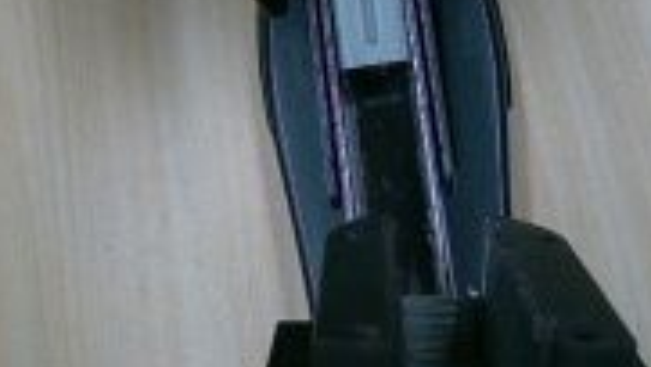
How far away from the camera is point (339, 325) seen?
7.8 centimetres

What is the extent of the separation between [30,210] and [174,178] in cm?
3.6

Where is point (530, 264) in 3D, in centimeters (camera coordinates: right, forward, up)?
(2.4, 8.9, -0.9)

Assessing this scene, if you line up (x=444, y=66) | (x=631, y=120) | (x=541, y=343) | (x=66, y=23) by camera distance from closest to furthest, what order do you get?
1. (x=541, y=343)
2. (x=444, y=66)
3. (x=631, y=120)
4. (x=66, y=23)

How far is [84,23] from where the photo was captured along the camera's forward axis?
0.197m

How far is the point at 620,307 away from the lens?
0.532 feet

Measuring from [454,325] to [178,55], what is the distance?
11.4 cm

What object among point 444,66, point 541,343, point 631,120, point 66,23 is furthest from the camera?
point 66,23

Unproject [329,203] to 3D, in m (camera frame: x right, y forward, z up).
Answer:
(0.001, 0.159, -0.004)

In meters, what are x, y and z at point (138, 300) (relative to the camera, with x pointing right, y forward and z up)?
(-0.042, 0.180, -0.027)

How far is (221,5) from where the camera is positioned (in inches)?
7.59

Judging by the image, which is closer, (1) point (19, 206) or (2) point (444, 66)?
(2) point (444, 66)

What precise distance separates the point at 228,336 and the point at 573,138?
0.089 meters

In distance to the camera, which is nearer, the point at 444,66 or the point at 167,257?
the point at 444,66

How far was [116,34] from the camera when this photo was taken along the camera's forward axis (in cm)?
19.5

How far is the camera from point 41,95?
195 mm

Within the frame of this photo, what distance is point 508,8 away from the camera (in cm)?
18.1

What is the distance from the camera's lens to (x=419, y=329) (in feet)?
0.340

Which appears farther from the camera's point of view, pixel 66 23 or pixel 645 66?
pixel 66 23

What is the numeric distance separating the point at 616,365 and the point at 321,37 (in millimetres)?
89

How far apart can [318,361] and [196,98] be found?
12.2 cm

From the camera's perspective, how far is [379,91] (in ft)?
0.471
